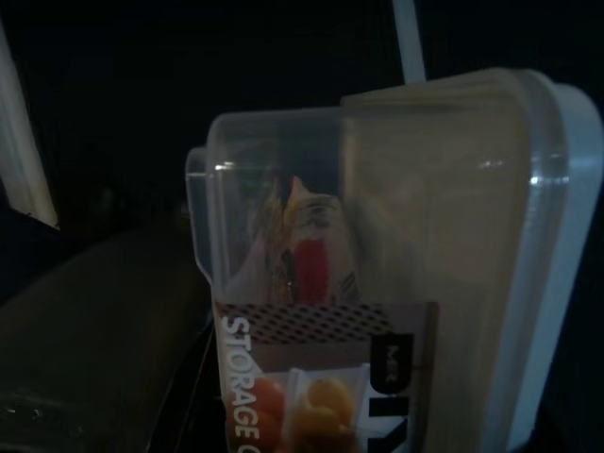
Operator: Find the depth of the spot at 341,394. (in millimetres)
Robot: Maybe 62mm.
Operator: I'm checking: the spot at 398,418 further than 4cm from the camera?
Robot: yes
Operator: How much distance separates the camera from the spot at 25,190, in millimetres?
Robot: Looks like 605mm.
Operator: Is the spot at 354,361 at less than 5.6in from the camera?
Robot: yes
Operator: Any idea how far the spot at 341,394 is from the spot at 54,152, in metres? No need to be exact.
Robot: 0.69m or so.
